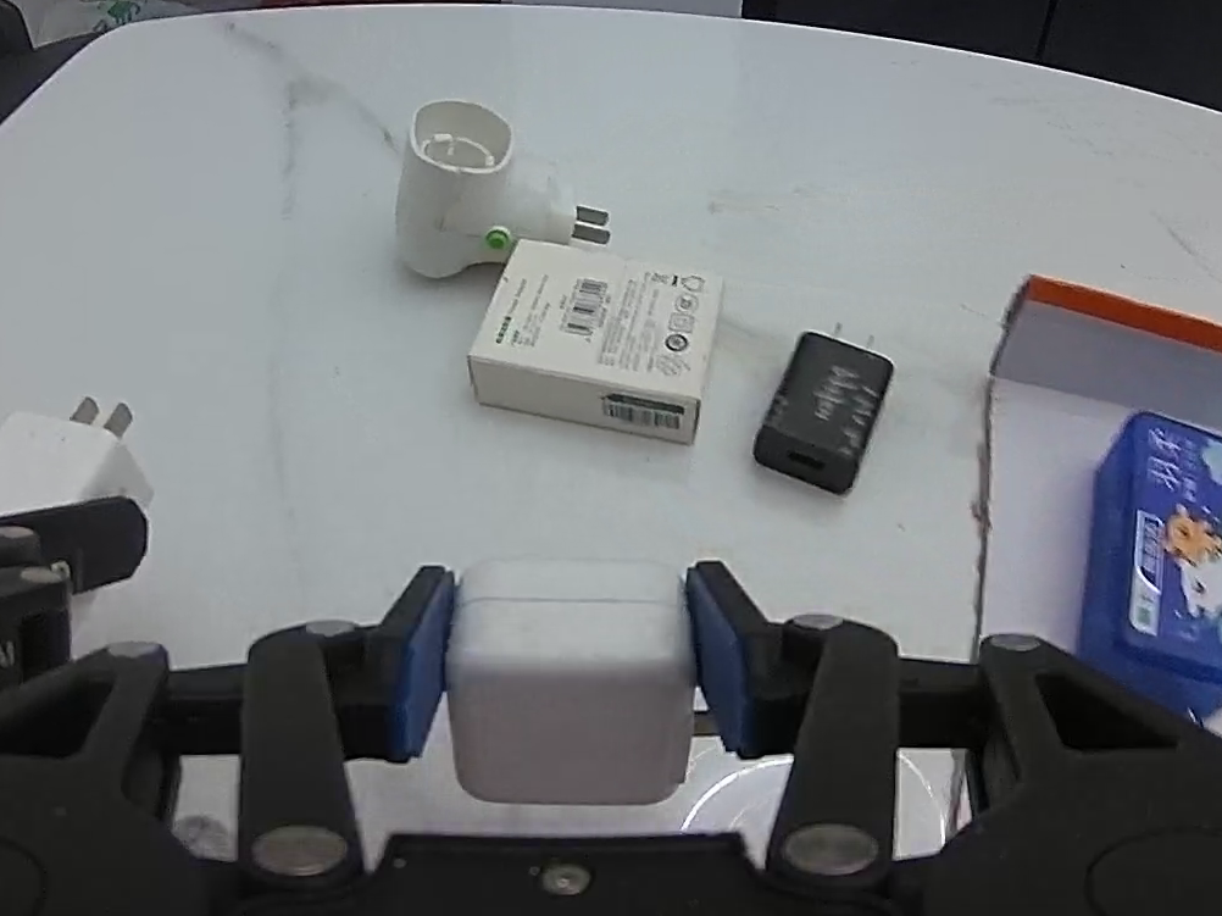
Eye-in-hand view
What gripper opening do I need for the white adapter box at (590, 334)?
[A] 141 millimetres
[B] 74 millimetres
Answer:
B
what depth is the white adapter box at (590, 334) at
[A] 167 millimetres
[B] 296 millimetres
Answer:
B
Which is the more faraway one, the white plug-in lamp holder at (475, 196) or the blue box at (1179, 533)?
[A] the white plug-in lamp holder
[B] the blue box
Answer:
A
